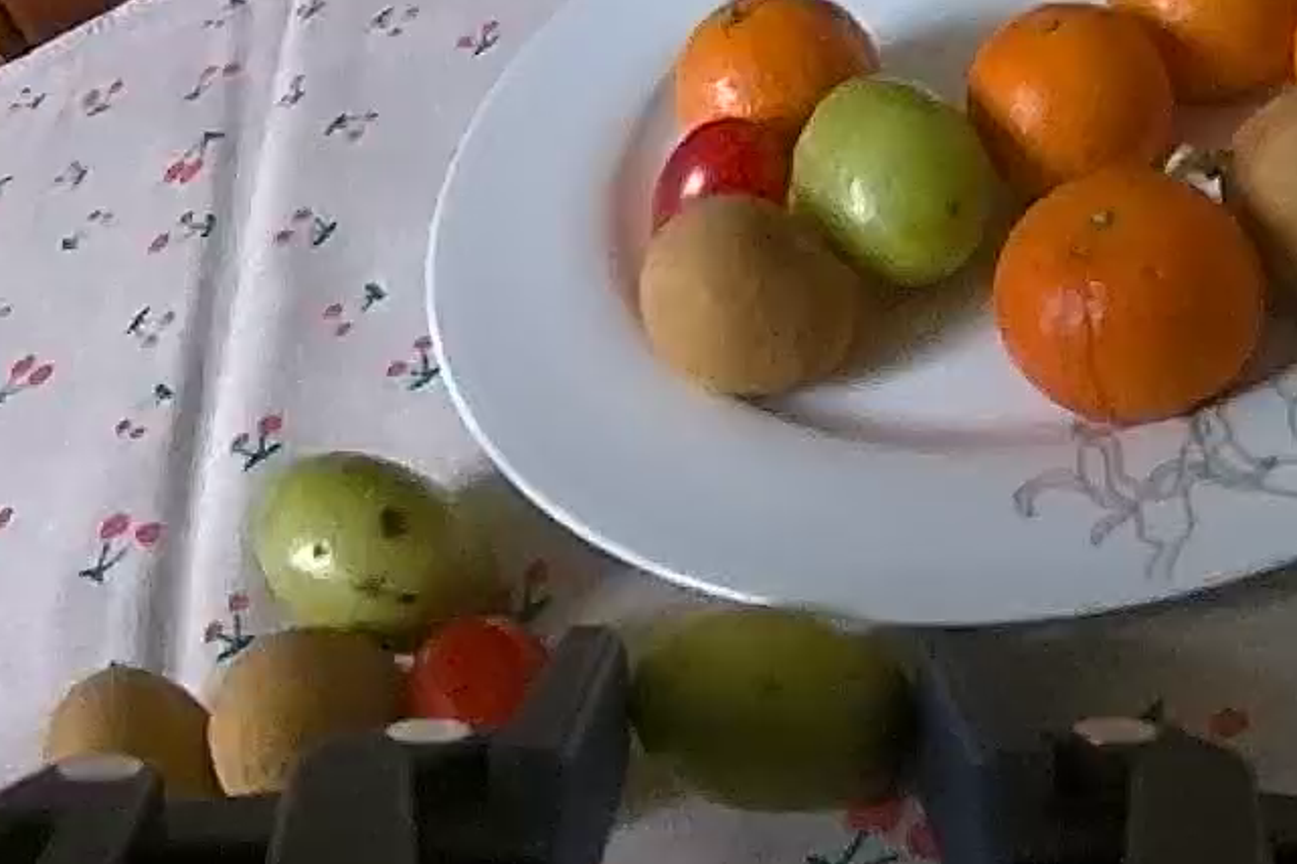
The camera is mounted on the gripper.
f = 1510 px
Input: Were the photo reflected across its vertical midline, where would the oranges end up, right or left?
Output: left
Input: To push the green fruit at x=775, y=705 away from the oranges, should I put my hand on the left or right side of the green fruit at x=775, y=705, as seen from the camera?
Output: right
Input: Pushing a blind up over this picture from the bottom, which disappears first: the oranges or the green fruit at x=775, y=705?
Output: the green fruit
